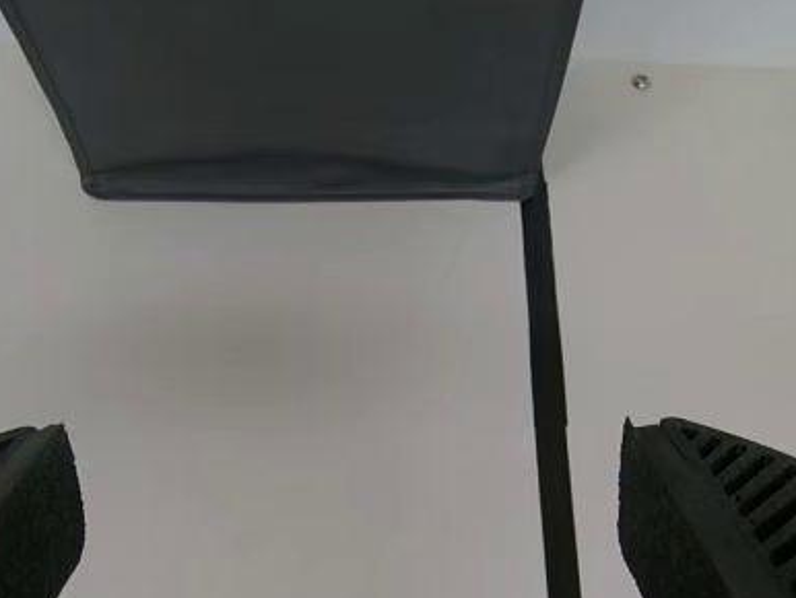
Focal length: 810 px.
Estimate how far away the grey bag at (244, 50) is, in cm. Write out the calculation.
True size ≈ 29.0 cm
Edge pixels: (23, 50), (570, 50)
Size in pixels = 570 − 23 = 547 px
Distance from the camera = focal length × true size / size in pixels = 810 × 29.0 / 547 = 42.9 cm
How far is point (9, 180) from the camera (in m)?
0.528
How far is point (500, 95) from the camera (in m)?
0.459
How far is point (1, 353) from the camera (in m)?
0.475
